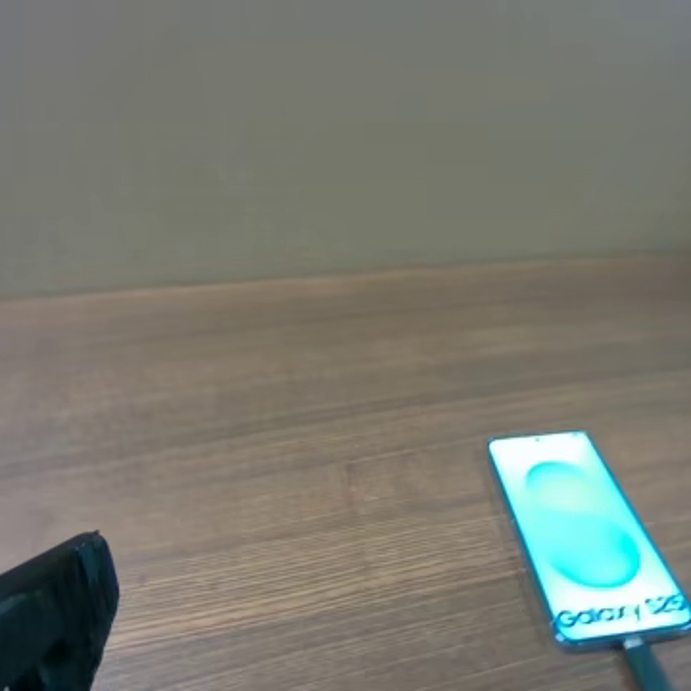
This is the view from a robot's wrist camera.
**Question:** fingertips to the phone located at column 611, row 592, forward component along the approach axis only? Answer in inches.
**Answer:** 5.9 inches

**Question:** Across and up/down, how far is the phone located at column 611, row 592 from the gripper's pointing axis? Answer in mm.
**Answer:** Right by 91 millimetres and down by 170 millimetres

